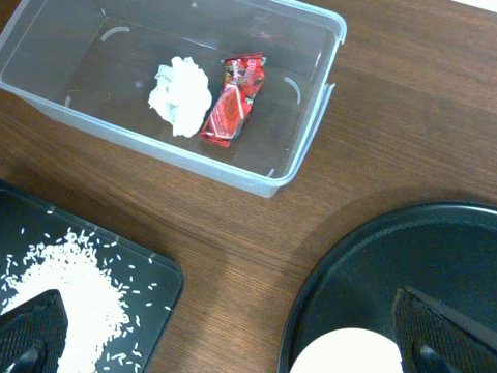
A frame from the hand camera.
How far does the arm still need to advance before the fingertips are even with the tissue in inches? Roughly is fine.
12
How far must the end effector travel sideways and vertically to aim directly at the red snack wrapper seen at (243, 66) in inches? Roughly is fine.
right 1, up 1
Along the approach vector, what's the offset from the TCP to the shallow black tray seen at (466, 252) in inches? Roughly is fine.
8
Lateral shift needed to align the end effector with the shallow black tray seen at (466, 252) in inches? Roughly is fine.
right 10
Looking at this frame, should the TCP go left to align with the tissue?
Yes
Along the gripper's pointing direction, how far is the fingertip plane from the red snack wrapper in inches? Roughly is fine.
14
